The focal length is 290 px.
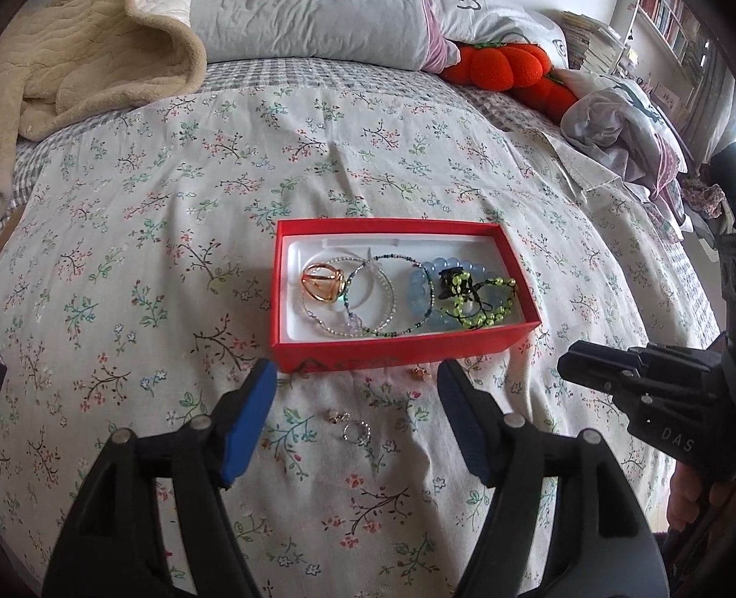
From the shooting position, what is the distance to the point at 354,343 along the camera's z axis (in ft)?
0.508

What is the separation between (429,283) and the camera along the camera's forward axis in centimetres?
19.4

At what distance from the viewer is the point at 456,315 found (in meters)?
0.180

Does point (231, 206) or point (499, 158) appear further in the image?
point (499, 158)

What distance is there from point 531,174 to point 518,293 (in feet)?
1.127

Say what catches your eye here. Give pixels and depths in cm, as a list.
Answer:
- tiny gold-and-dark earring [337,416]: 18.4 cm
- small gold stud [418,371]: 20.5 cm
- flowered bedsheet [178,228]: 22.2 cm

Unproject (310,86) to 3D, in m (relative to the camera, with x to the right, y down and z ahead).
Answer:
(-0.085, -0.329, 0.360)

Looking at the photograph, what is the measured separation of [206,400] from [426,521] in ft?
0.543

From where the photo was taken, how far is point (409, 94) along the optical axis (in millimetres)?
414

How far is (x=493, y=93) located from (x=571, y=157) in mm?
337

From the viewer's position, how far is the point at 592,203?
1.331ft

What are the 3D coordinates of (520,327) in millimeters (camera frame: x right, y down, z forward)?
(102, 20, 176)

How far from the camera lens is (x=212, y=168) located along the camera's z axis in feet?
0.986

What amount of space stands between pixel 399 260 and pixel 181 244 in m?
0.184

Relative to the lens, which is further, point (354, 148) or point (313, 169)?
point (354, 148)

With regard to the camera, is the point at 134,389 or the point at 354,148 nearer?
the point at 134,389

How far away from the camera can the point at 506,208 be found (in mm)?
327

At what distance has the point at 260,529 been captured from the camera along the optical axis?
13.2 cm
